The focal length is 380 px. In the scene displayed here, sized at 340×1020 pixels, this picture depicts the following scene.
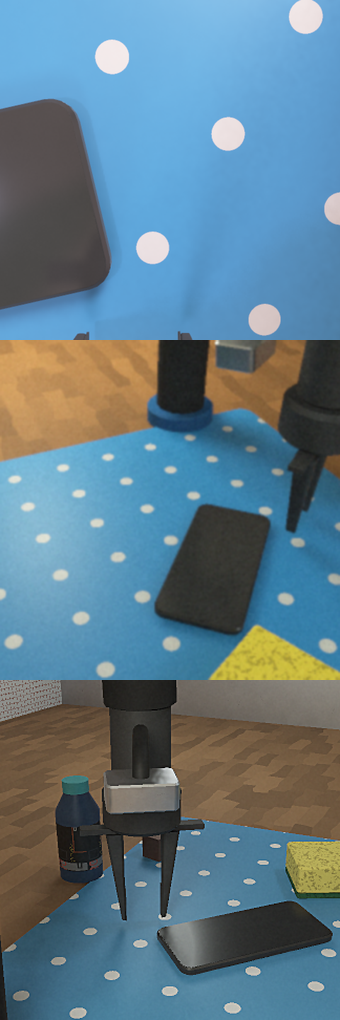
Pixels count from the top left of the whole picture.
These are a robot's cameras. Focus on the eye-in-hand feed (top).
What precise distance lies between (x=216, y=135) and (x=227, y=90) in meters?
0.019

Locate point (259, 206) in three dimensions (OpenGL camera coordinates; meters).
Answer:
(0.037, -0.015, -0.158)

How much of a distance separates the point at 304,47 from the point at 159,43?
5.9 cm

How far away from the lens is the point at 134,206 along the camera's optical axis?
0.156 m

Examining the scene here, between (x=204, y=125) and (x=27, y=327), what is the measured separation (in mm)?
112

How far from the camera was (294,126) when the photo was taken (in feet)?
0.514

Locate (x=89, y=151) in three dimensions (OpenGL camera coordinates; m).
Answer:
(-0.033, 0.007, -0.153)

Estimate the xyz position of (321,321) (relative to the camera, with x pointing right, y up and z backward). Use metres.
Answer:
(0.064, -0.064, -0.162)

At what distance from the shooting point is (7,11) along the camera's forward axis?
14.9cm

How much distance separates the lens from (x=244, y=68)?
0.506 ft

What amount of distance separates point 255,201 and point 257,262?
0.084ft

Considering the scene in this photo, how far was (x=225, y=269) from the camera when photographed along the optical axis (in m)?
0.159

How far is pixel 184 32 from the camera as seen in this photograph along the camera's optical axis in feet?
0.500

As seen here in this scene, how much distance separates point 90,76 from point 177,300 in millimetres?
99

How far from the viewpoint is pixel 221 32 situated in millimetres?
153

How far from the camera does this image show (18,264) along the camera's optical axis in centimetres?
14.6

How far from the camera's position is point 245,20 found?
0.503 ft
